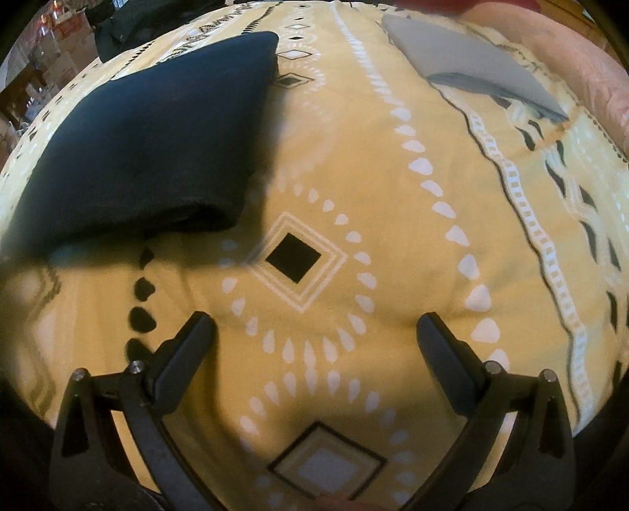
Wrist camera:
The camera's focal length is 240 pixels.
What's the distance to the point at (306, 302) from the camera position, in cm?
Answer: About 10.6 centimeters.
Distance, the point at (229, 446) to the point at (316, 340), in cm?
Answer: About 6.4 centimeters.
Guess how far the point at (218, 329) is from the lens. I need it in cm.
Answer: About 10.1 centimeters.
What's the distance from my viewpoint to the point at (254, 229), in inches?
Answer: About 4.8 inches.
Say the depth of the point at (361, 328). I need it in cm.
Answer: About 10.0 centimeters.
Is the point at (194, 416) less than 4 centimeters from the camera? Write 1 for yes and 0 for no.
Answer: 0
